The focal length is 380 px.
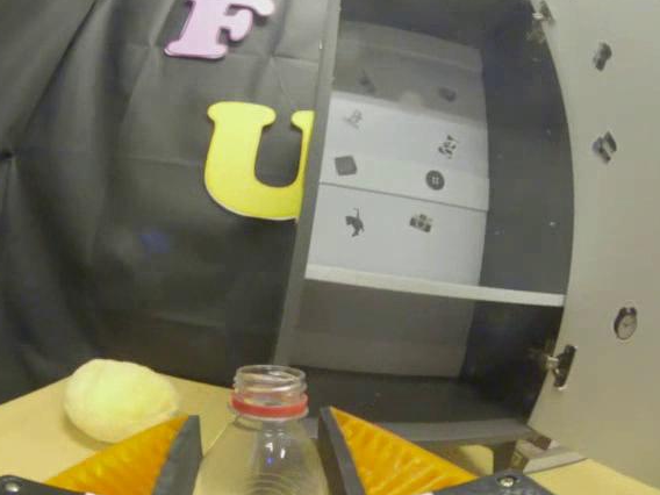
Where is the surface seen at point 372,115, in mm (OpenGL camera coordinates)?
(95, 301, -713)

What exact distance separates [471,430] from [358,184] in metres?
0.517

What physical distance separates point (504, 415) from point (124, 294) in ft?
2.667

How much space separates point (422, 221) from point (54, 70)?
1118mm

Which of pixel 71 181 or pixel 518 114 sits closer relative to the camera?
pixel 518 114

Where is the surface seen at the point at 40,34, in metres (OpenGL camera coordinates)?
(-0.800, 0.707, -0.651)

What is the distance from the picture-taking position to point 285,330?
366mm

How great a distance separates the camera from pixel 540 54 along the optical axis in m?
0.498

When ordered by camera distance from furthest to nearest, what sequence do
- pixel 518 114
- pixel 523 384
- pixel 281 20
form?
pixel 281 20
pixel 518 114
pixel 523 384

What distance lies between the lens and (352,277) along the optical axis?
39.8 centimetres

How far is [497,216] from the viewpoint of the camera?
0.684m

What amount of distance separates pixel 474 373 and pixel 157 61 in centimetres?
116.5

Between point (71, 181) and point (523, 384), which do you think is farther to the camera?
point (71, 181)

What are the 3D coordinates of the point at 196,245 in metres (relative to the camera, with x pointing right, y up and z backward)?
(-0.296, 0.003, -0.792)

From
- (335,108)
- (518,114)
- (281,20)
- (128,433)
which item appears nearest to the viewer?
(128,433)

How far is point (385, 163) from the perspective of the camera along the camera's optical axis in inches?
27.87

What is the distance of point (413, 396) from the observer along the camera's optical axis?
564 mm

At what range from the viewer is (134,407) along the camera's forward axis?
16.81 inches

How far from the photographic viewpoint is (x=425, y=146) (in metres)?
0.722

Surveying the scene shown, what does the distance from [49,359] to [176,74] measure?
93.4 cm

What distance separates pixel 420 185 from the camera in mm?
714

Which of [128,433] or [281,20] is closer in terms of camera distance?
[128,433]

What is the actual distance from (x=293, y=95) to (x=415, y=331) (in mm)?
703
